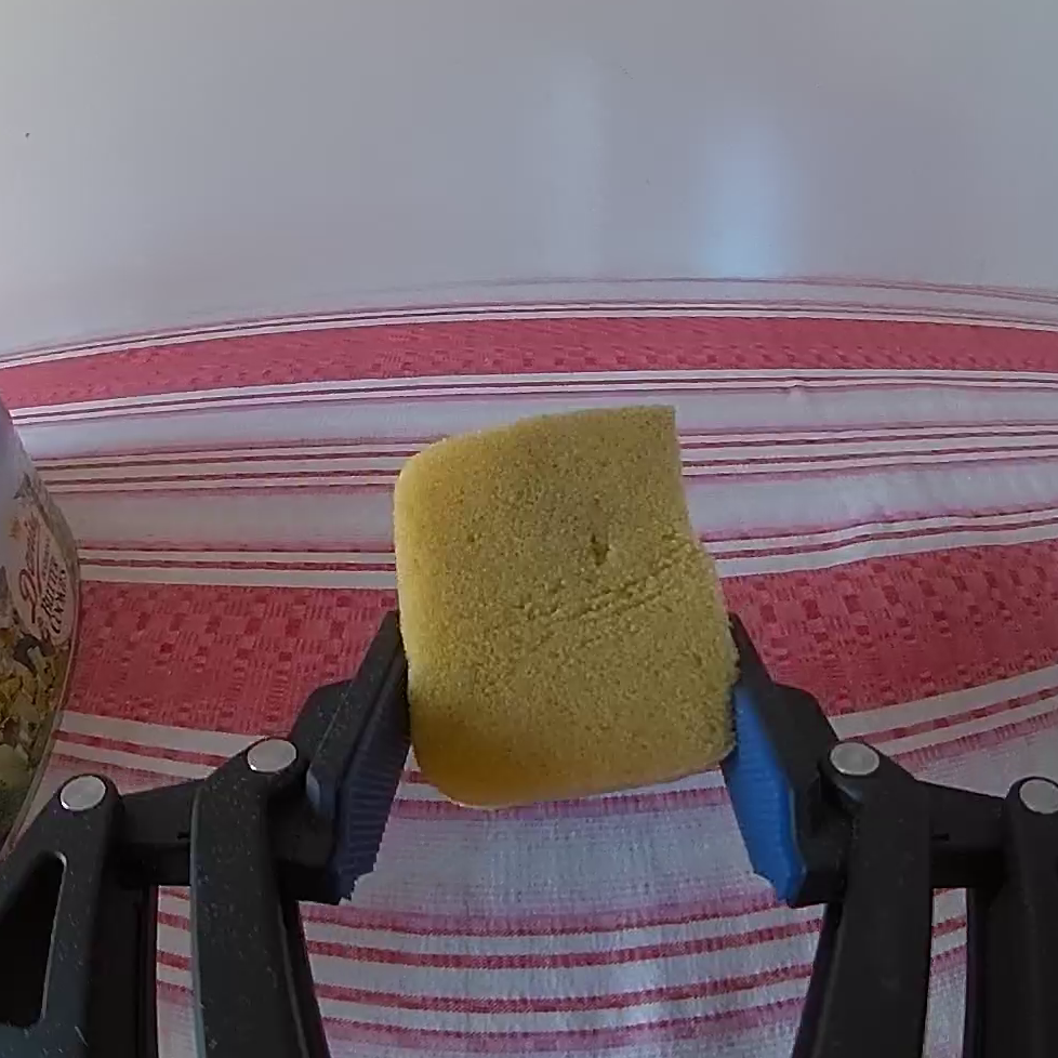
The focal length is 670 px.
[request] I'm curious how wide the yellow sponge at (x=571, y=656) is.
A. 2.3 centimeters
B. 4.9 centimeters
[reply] B
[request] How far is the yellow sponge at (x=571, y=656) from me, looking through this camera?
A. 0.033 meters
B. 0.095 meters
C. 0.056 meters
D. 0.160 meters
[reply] B
